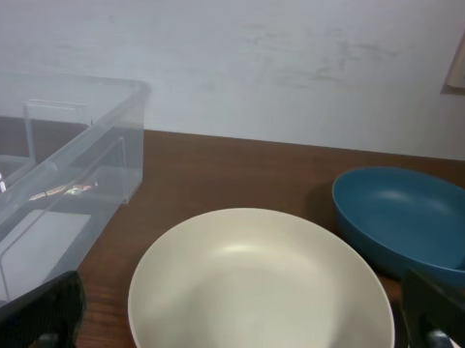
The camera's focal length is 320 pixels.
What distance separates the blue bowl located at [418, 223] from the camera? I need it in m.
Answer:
The z-distance from the camera to the blue bowl located at [418, 223] is 0.417 meters.
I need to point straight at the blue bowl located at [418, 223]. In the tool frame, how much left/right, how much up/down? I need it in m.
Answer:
The alignment correction needed for the blue bowl located at [418, 223] in the gripper frame is 0.242 meters right and 0.164 meters down.
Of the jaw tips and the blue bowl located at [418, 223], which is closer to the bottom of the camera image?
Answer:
The jaw tips are closer to the bottom edge than the blue bowl located at [418, 223].
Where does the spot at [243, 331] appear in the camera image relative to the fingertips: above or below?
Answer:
The spot at [243, 331] appears below the fingertips in the camera image.
